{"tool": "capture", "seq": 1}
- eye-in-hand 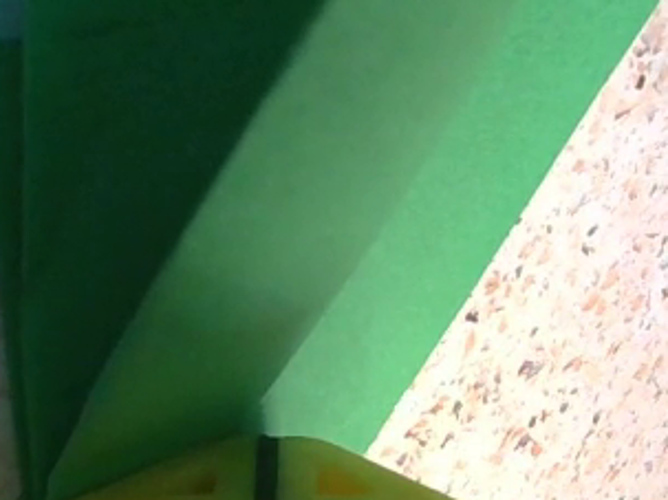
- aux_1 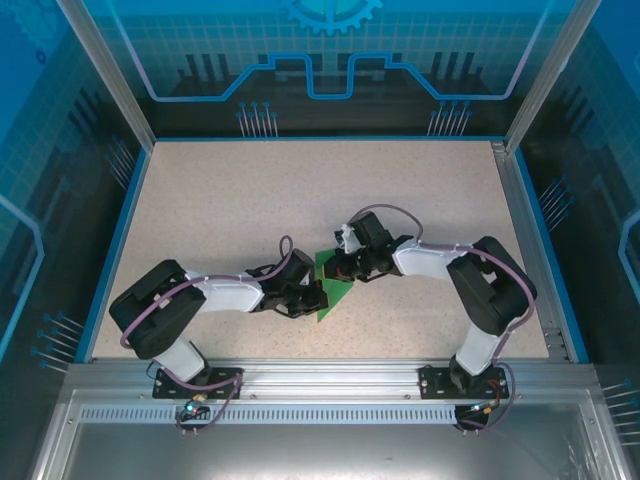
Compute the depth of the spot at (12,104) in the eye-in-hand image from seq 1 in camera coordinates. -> 0.061 m
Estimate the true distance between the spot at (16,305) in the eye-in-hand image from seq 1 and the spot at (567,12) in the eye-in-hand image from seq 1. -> 0.072 m
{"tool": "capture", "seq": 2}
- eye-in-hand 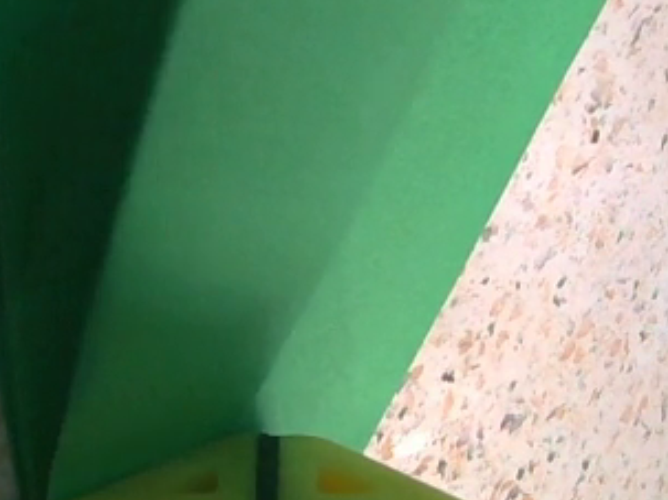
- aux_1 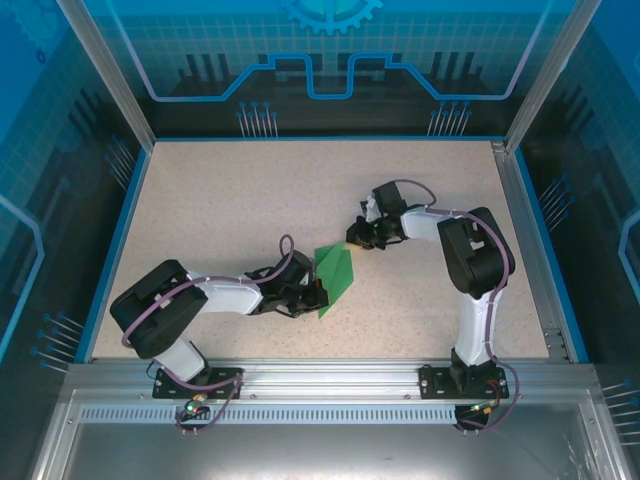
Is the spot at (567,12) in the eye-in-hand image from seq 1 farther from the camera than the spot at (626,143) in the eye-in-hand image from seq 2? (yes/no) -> no
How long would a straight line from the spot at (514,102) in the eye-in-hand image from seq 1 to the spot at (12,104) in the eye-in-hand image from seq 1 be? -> 0.062 m
